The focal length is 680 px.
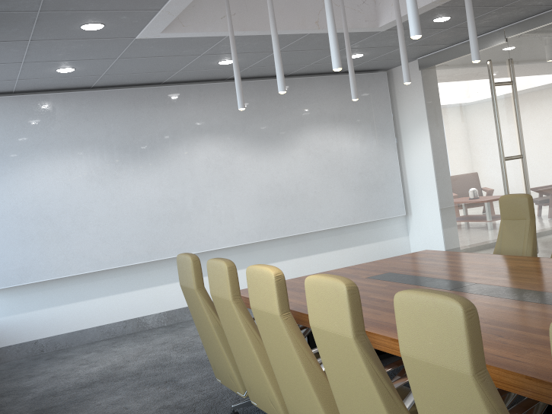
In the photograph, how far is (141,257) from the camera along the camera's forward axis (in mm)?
9677

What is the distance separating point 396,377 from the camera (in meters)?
3.97

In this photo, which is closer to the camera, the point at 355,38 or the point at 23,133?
the point at 355,38

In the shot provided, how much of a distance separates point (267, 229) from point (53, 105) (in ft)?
11.6

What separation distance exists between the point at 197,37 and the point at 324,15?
4.79 ft

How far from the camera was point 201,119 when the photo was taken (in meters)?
10.1

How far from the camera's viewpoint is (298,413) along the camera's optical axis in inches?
163

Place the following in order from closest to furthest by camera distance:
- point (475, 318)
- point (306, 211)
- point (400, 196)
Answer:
point (475, 318), point (306, 211), point (400, 196)

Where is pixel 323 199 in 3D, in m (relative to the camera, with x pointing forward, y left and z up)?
(10.83, -0.76, 0.13)

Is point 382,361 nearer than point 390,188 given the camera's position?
Yes

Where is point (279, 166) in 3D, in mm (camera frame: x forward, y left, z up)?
(10543, -62, 637)

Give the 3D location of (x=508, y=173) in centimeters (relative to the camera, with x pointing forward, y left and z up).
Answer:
(922, -324, 47)

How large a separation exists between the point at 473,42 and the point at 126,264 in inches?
235

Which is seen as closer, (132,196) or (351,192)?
(132,196)

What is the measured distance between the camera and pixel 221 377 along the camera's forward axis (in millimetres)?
5607

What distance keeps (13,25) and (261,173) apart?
507 centimetres

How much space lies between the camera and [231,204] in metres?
10.2

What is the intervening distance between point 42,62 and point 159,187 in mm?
2792

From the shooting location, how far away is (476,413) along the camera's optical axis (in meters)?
2.33

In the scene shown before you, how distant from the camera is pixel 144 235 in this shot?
31.8ft

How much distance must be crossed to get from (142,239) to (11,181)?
187 centimetres

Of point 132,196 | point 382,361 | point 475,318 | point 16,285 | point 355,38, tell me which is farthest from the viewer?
point 132,196

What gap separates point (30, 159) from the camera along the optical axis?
29.9 ft
